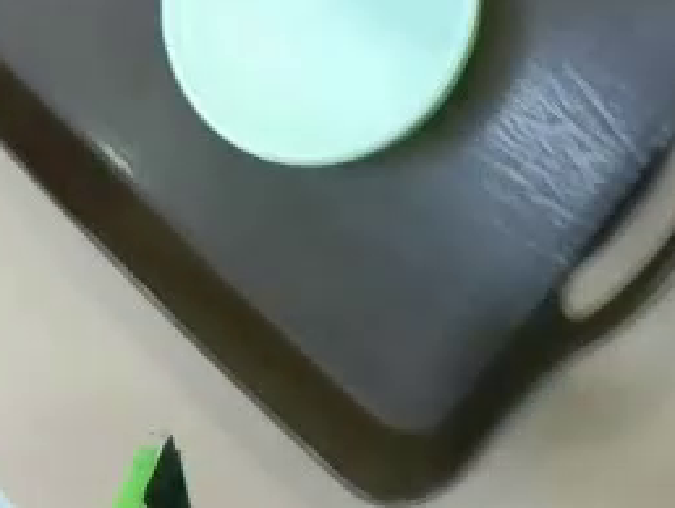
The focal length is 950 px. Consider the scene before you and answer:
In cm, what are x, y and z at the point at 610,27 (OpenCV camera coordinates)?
(9.7, -8.1, 32.4)

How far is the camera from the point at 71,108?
418 millimetres

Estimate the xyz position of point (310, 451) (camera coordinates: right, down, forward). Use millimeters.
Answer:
(-11, 74, 351)

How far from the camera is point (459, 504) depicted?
0.362 metres

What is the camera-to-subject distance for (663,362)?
328 mm

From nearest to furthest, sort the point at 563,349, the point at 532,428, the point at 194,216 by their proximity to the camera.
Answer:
the point at 563,349 < the point at 532,428 < the point at 194,216

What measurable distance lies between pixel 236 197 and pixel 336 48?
0.261 ft

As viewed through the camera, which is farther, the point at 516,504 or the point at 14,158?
the point at 14,158

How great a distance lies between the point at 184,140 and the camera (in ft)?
1.296

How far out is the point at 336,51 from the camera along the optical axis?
0.342 metres

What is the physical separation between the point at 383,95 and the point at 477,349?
100 mm

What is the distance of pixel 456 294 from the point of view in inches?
13.91

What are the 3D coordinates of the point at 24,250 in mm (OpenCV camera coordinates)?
(-149, -1, 439)

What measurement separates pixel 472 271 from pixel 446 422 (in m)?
0.059

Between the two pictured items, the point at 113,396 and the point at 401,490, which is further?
the point at 113,396

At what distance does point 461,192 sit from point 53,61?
202 mm

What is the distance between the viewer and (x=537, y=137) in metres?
0.335

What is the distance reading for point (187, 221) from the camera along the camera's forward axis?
1.306ft

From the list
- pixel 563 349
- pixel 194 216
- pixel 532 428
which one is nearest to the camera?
pixel 563 349

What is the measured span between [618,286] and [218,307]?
0.526 ft

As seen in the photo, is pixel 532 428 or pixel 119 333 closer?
pixel 532 428

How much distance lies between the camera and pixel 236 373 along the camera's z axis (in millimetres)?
364

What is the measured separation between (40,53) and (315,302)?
0.177 meters
